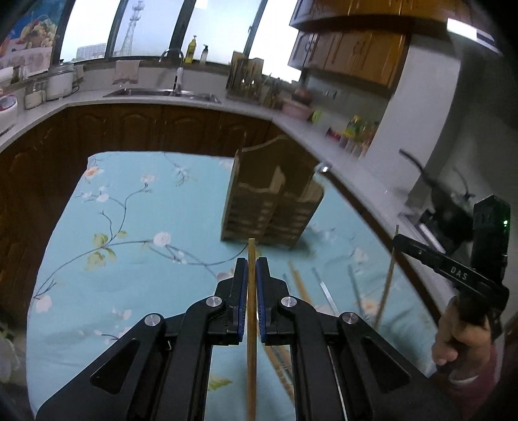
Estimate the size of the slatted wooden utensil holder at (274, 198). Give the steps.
Actual size ≈ 19.0 cm
Opposite edges: (269, 243), (279, 136)
Size in pixels = √((279 - 269)² + (243 - 136)²) = 107 px
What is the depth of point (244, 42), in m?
1.377
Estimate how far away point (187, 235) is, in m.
0.338
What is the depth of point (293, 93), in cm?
157.5
